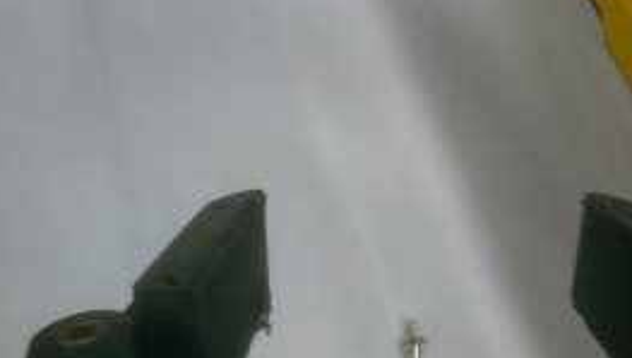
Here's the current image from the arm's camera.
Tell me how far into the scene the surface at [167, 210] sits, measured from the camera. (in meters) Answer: 0.202
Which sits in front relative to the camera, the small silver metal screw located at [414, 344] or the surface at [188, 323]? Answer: surface at [188, 323]
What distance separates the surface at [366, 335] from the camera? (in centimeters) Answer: 18.2
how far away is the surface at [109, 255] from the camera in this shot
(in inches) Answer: 7.7
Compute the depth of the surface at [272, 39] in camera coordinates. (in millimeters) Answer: 229
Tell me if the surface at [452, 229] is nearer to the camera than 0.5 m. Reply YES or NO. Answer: YES.
